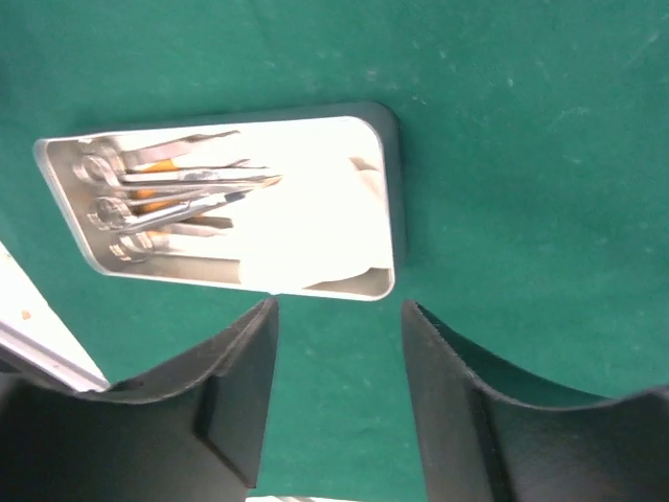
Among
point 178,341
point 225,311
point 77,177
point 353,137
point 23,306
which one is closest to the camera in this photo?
point 353,137

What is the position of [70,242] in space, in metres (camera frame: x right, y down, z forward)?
(-0.203, -0.012, 0.304)

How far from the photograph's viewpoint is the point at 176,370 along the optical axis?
8.2cm

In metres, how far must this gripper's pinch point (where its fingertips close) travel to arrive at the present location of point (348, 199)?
0.073

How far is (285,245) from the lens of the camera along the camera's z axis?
0.231 metres

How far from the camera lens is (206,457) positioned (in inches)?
2.73

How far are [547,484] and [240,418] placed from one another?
6.5 centimetres

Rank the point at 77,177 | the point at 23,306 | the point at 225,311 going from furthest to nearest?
1. the point at 23,306
2. the point at 225,311
3. the point at 77,177

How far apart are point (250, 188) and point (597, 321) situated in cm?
18.6

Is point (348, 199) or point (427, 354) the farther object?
point (348, 199)

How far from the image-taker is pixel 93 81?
223mm

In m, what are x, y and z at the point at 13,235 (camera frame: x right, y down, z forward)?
(-0.264, -0.017, 0.325)

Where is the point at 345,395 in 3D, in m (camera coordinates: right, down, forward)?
(0.002, 0.096, 0.285)

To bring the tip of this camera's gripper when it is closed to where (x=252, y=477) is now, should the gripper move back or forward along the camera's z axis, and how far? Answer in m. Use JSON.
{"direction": "back", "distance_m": 0.045}

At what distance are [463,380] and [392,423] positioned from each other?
8.96 inches

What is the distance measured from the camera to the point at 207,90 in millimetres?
203

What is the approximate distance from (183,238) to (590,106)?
0.225 m

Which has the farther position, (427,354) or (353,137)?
(353,137)

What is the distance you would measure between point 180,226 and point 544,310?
0.694 ft

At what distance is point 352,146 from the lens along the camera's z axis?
190 millimetres

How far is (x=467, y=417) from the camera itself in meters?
0.068

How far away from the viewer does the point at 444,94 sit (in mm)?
167

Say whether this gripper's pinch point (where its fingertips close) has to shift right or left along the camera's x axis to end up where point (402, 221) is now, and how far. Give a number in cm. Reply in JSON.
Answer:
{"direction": "right", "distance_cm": 3.0}

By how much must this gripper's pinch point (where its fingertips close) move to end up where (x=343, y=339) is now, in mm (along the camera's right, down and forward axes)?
(2, 33, 109)

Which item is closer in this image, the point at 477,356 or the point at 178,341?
the point at 477,356

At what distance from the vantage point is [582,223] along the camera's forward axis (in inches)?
6.88

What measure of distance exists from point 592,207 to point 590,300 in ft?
0.156
